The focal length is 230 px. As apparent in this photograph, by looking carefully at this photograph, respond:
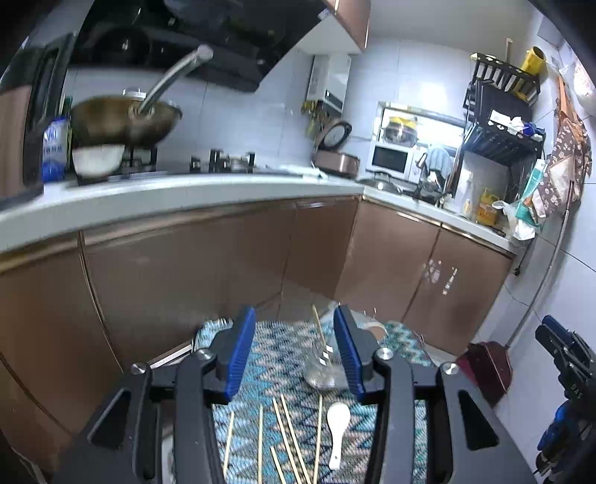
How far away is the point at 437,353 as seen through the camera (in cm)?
104.6

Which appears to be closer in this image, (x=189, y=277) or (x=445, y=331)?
(x=189, y=277)

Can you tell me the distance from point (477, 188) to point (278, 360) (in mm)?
1582

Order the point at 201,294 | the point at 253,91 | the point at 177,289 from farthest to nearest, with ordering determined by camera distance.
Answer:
1. the point at 253,91
2. the point at 201,294
3. the point at 177,289

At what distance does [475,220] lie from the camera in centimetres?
117.2

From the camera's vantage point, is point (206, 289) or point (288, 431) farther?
point (206, 289)

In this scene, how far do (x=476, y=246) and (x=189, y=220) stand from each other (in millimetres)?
1168

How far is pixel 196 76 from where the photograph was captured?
0.673 metres

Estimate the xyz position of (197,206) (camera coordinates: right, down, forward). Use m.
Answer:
(-0.179, -0.081, 0.389)

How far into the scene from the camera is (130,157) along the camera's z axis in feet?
1.333

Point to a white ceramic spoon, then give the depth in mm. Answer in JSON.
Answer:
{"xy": [337, 428], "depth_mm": 313}

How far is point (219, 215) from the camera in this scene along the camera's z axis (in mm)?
443

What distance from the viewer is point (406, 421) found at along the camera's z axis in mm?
46

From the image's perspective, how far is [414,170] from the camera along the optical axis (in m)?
1.361

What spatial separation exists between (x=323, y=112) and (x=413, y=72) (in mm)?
843

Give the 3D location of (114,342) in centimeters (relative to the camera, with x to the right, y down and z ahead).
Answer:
(-34.3, 17.5, 30.8)

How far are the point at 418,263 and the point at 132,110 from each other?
49.60 inches

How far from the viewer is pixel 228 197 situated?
0.438 metres
